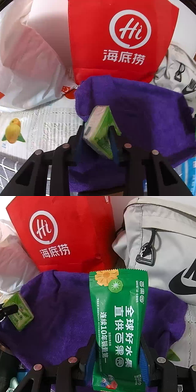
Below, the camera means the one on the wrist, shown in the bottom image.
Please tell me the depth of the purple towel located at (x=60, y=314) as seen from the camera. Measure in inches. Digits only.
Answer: 9
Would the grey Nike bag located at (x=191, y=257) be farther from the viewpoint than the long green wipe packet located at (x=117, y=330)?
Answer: Yes.
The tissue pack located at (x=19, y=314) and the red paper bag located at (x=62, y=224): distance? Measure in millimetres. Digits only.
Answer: 205
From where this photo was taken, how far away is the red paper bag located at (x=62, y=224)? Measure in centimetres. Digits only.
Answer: 19
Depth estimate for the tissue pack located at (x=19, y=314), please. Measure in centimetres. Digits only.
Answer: 22
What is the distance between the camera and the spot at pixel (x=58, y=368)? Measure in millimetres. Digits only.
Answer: 65
